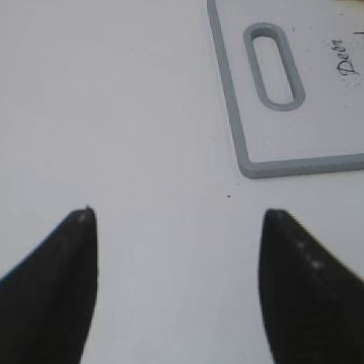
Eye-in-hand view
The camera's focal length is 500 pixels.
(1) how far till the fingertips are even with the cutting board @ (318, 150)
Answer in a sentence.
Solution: That'd be 26.4 cm.
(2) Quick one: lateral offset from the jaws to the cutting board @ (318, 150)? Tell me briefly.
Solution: For the cutting board @ (318, 150): 11.7 cm right.
